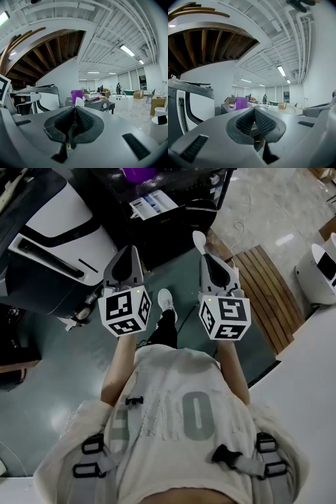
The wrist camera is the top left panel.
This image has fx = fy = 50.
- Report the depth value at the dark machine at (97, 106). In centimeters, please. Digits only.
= 59.0
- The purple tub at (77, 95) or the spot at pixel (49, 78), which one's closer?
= purple tub at (77, 95)
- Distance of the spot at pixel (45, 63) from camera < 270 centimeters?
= Yes.
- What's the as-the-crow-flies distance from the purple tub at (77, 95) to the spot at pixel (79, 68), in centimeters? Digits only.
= 339.5
